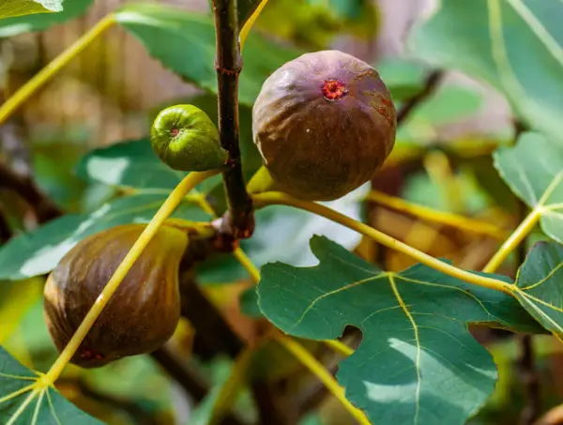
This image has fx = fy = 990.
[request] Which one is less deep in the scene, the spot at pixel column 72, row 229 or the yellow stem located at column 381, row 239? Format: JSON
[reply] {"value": "yellow stem located at column 381, row 239"}
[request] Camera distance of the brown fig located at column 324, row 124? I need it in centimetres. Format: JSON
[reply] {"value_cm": 28.4}
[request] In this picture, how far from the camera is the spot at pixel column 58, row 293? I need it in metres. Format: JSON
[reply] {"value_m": 0.308}
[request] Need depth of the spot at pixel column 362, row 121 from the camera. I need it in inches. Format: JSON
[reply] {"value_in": 11.2}
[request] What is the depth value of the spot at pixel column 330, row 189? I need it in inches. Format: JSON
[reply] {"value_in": 11.6}
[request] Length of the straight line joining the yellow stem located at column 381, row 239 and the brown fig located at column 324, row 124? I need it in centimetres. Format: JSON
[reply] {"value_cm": 4.7}
